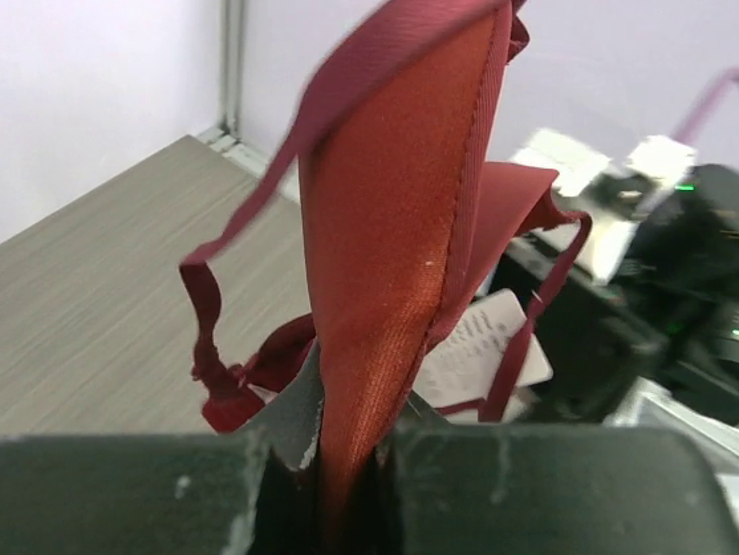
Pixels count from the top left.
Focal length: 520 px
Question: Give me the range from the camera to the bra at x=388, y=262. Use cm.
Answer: 8.3 cm

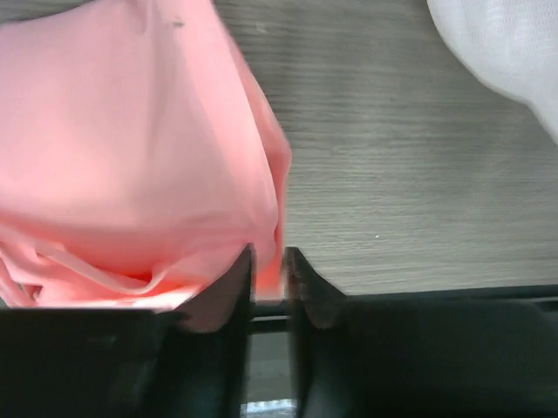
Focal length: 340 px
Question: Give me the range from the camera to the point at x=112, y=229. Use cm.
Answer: 14.3 cm

